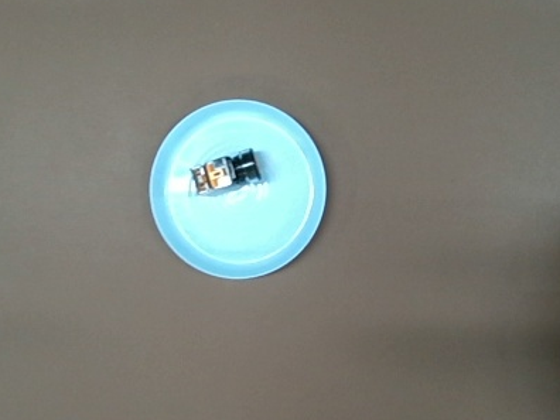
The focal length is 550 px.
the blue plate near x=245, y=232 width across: 18.5 cm
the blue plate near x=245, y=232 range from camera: 58.5 cm
